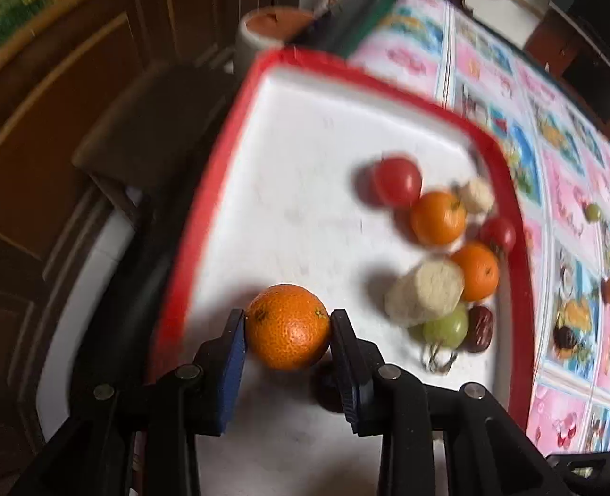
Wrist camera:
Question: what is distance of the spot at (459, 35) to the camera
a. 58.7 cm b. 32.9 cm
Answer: b

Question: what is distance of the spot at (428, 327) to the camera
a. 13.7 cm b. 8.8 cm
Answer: a

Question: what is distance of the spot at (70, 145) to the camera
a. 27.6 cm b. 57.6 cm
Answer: b

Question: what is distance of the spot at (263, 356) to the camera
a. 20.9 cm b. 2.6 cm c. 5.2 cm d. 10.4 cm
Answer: d

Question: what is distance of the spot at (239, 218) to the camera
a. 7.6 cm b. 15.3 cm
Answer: b

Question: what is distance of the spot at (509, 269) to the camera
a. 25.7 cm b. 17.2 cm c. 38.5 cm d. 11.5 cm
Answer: b

